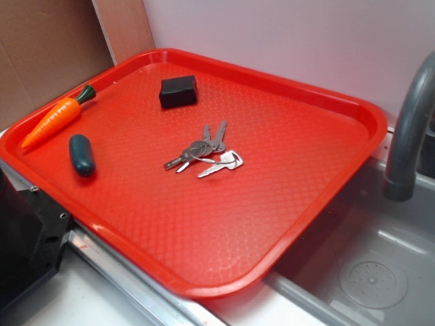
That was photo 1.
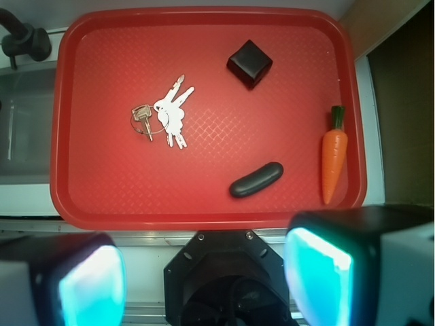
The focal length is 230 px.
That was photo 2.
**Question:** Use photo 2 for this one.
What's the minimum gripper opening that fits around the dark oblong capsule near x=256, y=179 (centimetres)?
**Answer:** 2.5 cm

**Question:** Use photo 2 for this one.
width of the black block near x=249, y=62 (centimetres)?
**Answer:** 4.9 cm

